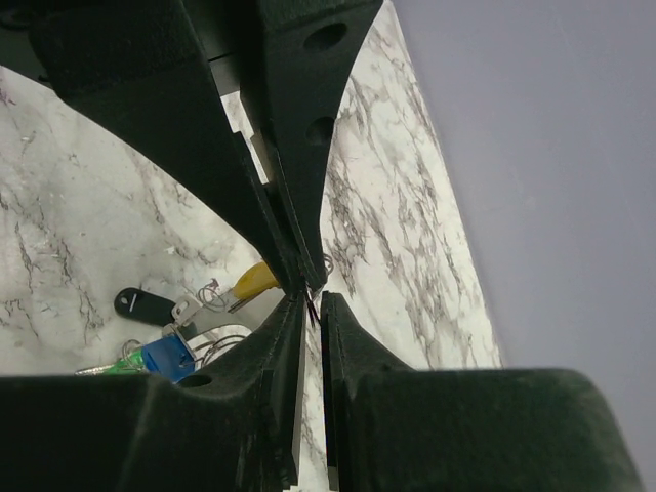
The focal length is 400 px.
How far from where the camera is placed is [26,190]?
26.8 centimetres

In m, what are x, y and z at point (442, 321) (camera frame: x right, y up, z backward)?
(0.159, -0.103, -0.573)

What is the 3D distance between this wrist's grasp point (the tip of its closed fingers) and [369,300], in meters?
0.33

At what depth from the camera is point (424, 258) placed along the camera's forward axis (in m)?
0.59

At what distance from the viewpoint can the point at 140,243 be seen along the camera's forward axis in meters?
0.31

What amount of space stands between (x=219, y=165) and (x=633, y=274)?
0.64 meters

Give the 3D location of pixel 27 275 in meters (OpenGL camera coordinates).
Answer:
(-0.195, -0.017, -0.255)

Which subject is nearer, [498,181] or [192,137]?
[192,137]

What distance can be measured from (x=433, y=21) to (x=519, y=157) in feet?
1.02

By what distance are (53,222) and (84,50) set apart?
268mm

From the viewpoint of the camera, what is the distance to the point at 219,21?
0.257ft

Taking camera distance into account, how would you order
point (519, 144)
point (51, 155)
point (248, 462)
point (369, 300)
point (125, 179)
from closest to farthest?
point (248, 462), point (51, 155), point (125, 179), point (369, 300), point (519, 144)

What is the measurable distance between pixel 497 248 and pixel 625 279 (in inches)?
7.29

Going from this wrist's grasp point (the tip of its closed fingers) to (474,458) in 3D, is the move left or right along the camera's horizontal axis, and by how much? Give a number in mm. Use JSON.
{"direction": "right", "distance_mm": 16}

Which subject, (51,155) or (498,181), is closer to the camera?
(51,155)

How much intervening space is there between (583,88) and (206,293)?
596 millimetres

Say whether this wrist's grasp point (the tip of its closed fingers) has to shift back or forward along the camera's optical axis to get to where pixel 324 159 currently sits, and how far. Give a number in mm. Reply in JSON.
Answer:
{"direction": "back", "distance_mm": 40}

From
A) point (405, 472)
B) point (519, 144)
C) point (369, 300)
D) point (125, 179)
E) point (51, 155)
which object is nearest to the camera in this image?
point (405, 472)

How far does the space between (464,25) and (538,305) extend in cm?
49.7

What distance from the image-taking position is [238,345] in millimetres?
93

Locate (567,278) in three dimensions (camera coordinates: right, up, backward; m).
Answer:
(0.361, -0.045, -0.609)

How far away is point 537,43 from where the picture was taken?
2.026ft

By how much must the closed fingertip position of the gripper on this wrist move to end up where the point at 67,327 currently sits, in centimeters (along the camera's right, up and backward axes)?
(-16.8, -3.2, -11.3)

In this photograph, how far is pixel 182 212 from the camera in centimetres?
34.3

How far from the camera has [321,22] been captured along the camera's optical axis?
0.07 meters

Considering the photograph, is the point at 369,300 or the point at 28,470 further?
the point at 369,300

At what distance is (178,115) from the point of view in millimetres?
72
